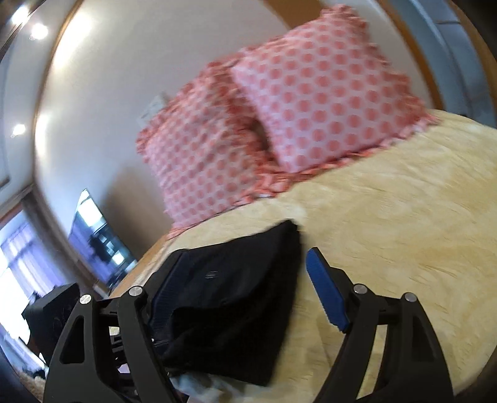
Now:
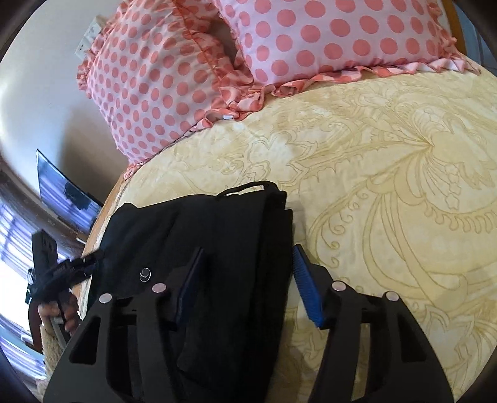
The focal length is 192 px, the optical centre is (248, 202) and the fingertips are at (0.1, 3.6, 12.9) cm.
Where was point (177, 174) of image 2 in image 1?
[226, 232]
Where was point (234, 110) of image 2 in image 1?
[269, 191]
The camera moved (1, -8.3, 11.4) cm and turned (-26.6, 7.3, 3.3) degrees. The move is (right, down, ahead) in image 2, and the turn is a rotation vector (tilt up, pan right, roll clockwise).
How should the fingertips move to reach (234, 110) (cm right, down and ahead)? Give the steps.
Same point in image 1: (269, 191)
Lens distortion: too large to triangulate
Estimated depth ≈ 29.4 cm
Right of the camera ≈ -2.3 cm
Down from the camera ≈ -15.3 cm
From the fingertips = (right, down, depth) - fingertips = (-2.3, -15.3, 29.4) - (0.1, 3.6, 12.9) = (-2.4, -18.9, 16.5) cm
Would closing now pinch that exact spot? no
